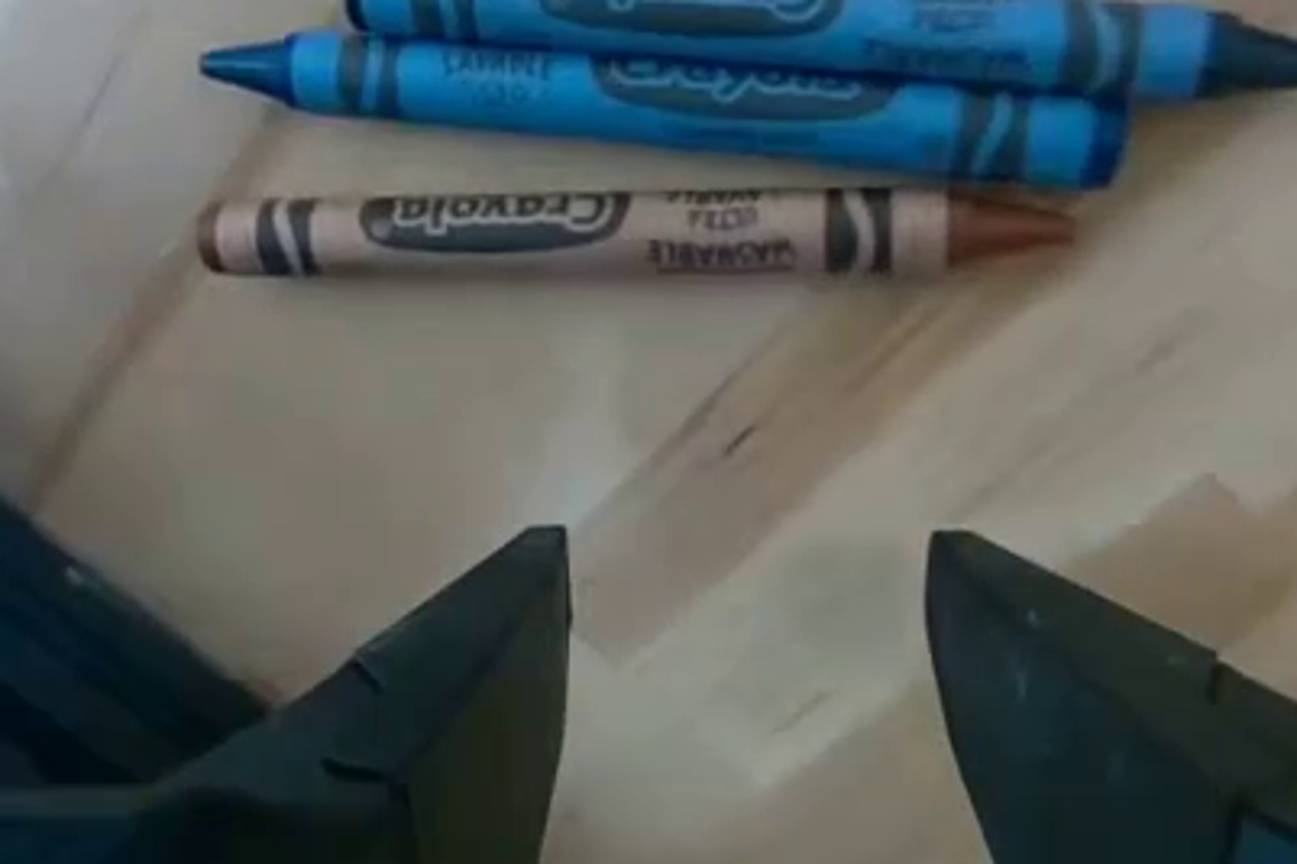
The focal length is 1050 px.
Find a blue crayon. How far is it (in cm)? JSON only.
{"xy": [929, 127], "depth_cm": 9.7}
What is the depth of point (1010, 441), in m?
0.113
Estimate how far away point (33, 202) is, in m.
0.122
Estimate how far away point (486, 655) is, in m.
0.076
